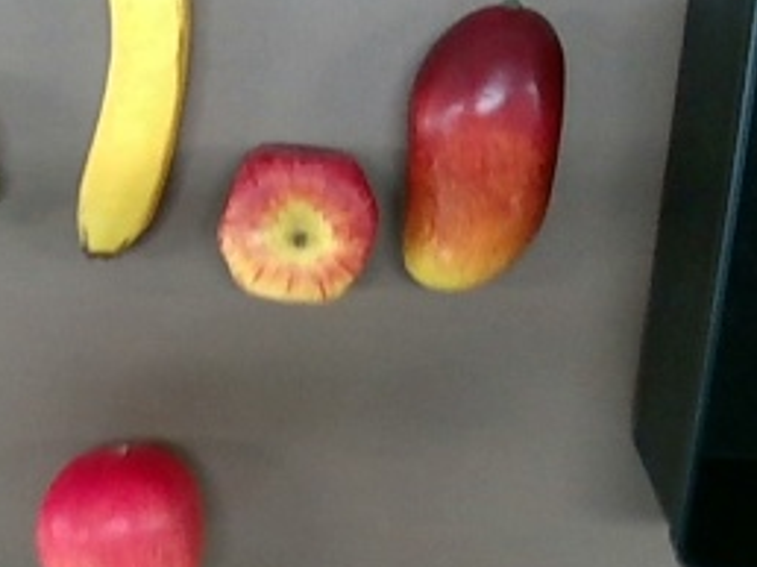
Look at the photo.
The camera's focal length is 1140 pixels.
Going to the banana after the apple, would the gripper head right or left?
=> Left
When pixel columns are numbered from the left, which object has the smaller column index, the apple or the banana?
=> The banana
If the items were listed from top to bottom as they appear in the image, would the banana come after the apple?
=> No
